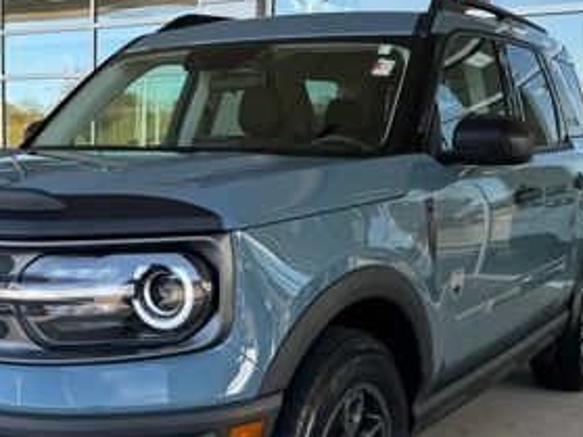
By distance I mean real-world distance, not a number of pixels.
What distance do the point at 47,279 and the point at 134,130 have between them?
168 cm

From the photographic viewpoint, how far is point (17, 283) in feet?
6.95

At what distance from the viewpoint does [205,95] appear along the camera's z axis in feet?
12.1

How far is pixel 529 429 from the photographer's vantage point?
4.57m

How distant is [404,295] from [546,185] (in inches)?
66.6

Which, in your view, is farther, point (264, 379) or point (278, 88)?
point (278, 88)

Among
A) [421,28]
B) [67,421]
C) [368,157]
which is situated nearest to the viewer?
[67,421]

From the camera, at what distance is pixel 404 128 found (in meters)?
3.16

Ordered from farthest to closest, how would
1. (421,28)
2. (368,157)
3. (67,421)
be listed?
(421,28) > (368,157) > (67,421)

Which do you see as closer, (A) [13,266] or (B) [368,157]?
(A) [13,266]

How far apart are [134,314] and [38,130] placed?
2022 millimetres

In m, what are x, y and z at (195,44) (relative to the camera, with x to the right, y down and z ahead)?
(-0.40, -0.70, 3.89)

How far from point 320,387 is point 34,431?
0.76m

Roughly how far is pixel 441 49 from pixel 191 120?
955mm

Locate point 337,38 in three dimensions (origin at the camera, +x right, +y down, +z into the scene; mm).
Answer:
(163, -658, 3594)

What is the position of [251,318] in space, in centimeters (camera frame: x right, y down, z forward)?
(-9, 23, 219)

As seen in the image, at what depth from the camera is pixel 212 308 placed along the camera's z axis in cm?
214

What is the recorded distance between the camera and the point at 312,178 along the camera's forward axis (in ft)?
8.47

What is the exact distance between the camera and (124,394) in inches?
80.3

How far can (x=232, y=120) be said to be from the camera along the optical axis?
3491 millimetres

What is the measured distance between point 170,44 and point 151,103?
29 centimetres

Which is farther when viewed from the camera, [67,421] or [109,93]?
[109,93]

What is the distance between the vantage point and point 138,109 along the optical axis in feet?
12.6
